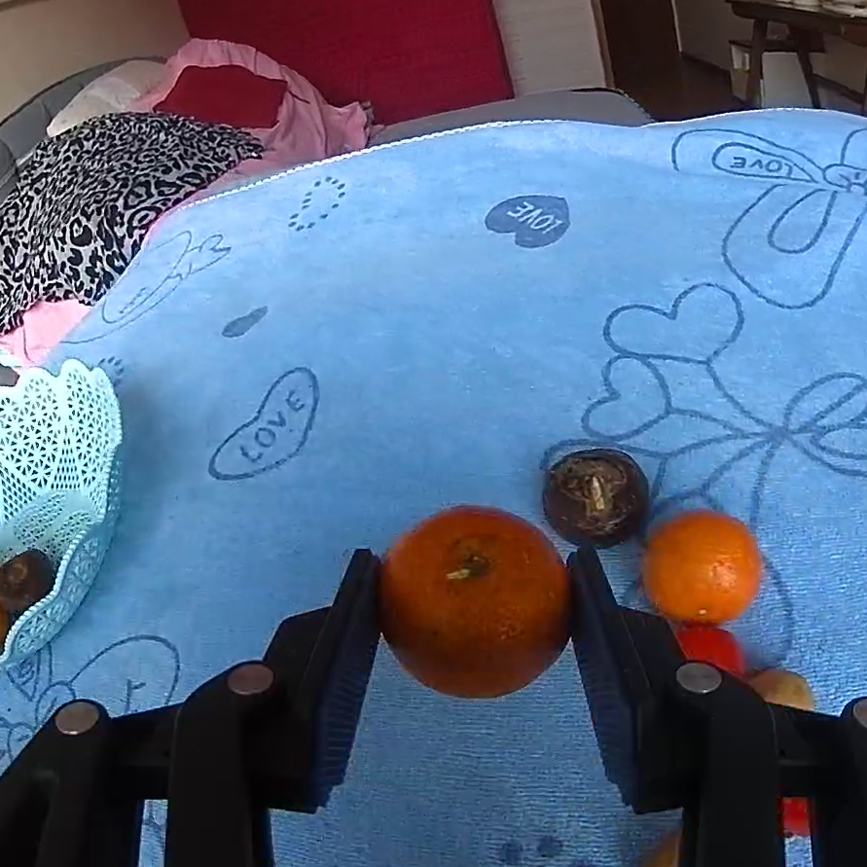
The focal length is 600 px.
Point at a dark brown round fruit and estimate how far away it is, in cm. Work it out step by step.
Position in the image: (596, 497)
Endpoints: (542, 498), (649, 498)
Apparent size = 649 − 542 = 107 px
Physical size ≈ 3.9 cm
Depth = focal length × physical size ÷ apparent size = 600 × 3.9 ÷ 107 = 21.9 cm
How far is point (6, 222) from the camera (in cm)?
126.8
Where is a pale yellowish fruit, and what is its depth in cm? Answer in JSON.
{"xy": [782, 687], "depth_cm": 14.0}
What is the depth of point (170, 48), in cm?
266.7
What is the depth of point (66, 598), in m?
0.198
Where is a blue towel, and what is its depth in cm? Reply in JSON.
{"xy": [440, 313], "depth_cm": 35.0}
